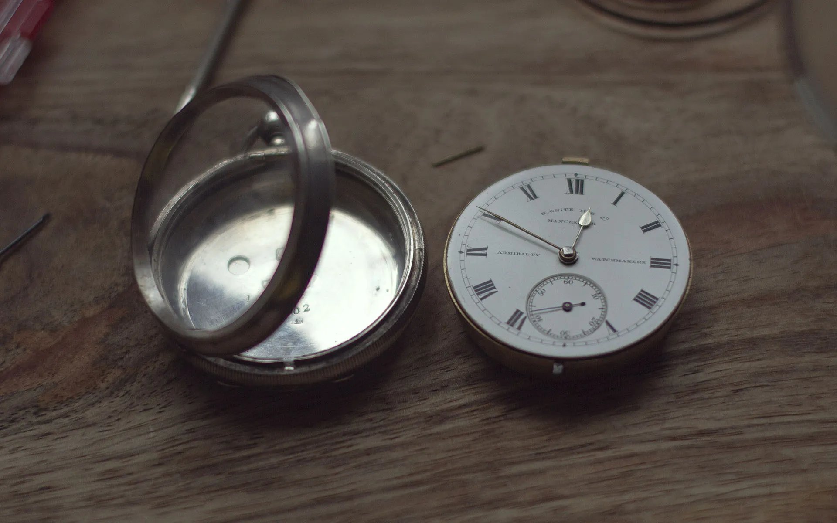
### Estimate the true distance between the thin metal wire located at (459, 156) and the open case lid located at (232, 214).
Somewhere around 1.8 in.

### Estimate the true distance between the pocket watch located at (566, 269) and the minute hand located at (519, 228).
Somewhere around 0.5 in.

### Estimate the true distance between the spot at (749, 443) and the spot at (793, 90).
Somewhere around 3.2 in.

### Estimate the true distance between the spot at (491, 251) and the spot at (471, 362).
Somewhere around 0.8 in.

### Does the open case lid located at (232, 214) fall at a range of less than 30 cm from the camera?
Yes.

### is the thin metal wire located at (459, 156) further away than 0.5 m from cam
No.

